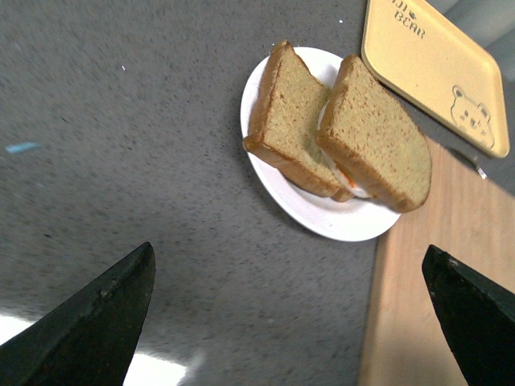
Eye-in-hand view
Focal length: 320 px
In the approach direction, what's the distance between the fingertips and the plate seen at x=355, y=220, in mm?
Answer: 172 mm more.
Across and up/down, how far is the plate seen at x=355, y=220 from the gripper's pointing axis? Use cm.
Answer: It's 8.2 cm right and 10.3 cm down.
